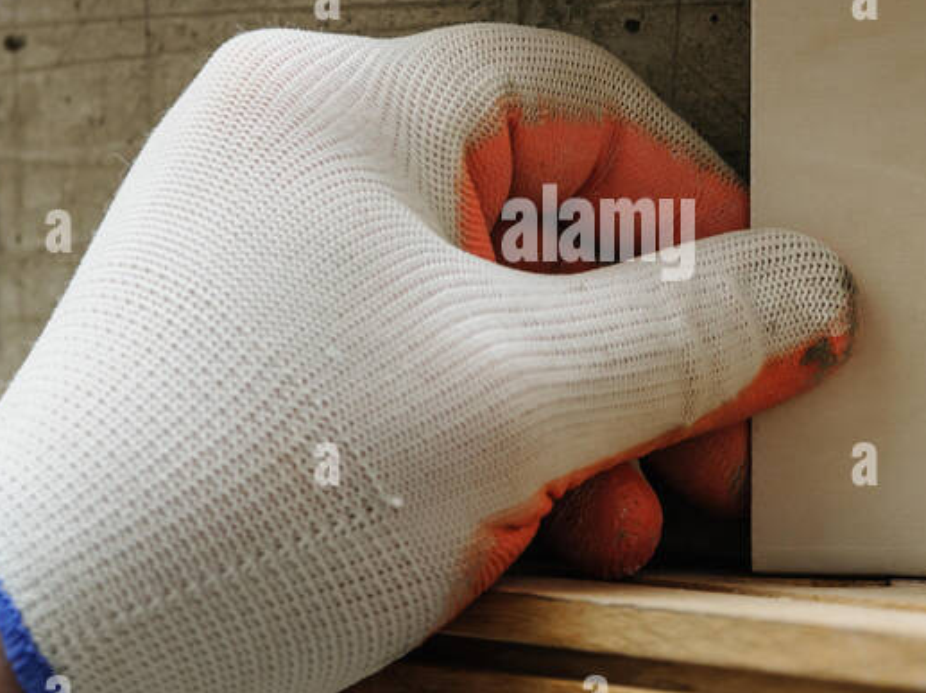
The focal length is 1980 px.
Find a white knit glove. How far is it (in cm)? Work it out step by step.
Location: (350, 389)
Opposite edges: (0, 634), (699, 145)
Apparent size = sqrt((699 - 0)^2 + (634 - 145)^2) = 853 px
True size ≈ 15.4 cm
Distance from the camera = focal length * true size / apparent size = 1980 * 15.4 / 853 = 35.7 cm
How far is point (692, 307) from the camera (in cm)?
37.8
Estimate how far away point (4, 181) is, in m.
0.48
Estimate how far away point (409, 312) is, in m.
0.36
